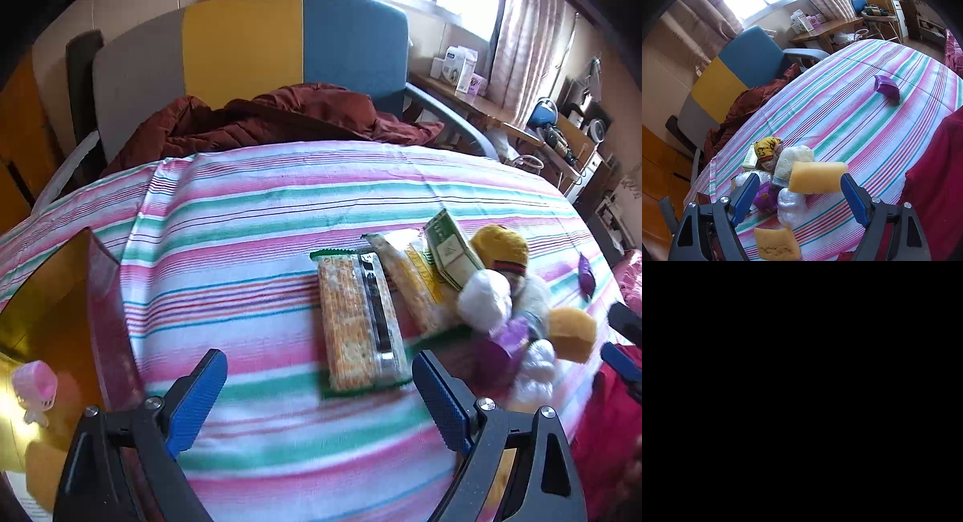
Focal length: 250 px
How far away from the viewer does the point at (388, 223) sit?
23.6 centimeters.
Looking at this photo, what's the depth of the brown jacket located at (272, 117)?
35.2 centimeters.
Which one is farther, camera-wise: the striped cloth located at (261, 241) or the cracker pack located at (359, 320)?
The striped cloth.
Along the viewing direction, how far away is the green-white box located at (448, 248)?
17.6 centimeters.
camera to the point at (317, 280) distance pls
19.3 centimeters.
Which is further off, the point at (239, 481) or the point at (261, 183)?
The point at (261, 183).
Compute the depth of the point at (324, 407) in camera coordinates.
14.3 centimeters.
